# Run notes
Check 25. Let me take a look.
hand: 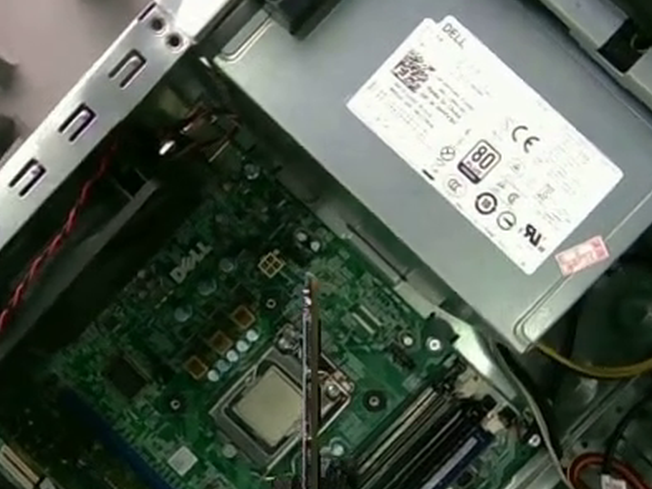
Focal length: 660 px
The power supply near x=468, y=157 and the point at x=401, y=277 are 15.6cm apart.
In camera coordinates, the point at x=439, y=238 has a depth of 20.7cm.
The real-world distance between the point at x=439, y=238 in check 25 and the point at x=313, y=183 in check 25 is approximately 15.2cm.
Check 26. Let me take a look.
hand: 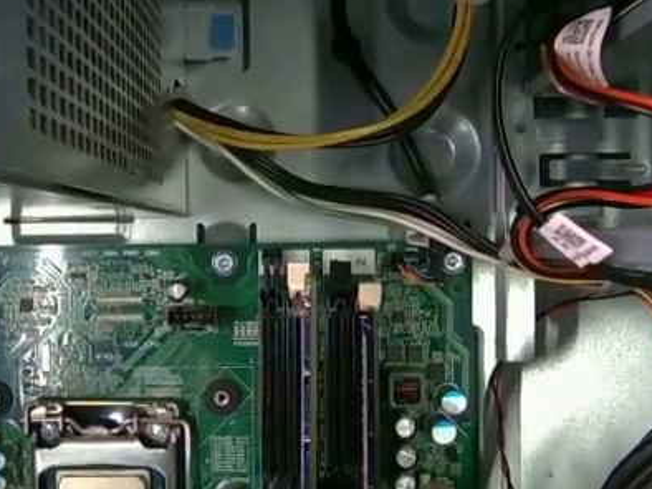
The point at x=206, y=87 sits 21.9cm from the camera.
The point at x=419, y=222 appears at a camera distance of 20.6cm.
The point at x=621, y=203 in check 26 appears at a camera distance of 16.1cm.
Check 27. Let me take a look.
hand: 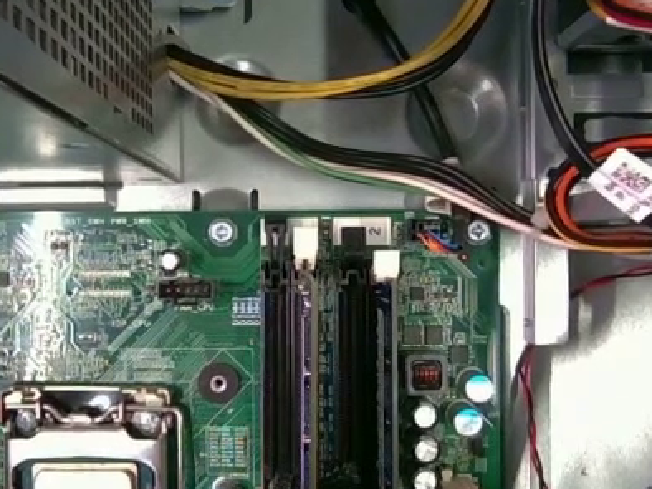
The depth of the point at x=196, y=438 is 18.5cm.
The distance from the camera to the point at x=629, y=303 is 20.8cm.
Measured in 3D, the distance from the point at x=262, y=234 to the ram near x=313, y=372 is 4.1cm.
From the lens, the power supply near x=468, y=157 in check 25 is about 20.7cm away.
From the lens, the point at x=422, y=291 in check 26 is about 21.1cm away.
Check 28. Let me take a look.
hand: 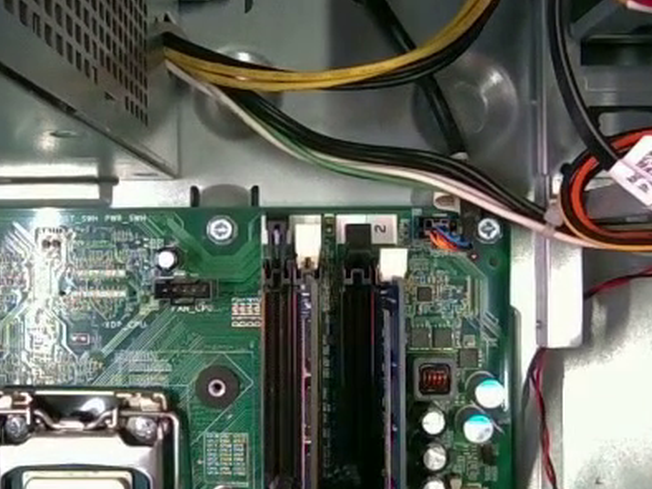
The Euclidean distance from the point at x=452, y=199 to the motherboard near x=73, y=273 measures 10.6cm.
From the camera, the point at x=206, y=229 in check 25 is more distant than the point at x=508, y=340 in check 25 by 13.7cm.
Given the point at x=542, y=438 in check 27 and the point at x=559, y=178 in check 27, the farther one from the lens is the point at x=542, y=438 in check 27.
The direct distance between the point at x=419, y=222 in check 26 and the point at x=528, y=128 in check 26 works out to 4.9cm.
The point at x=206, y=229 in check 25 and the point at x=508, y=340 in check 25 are 18.6cm apart.
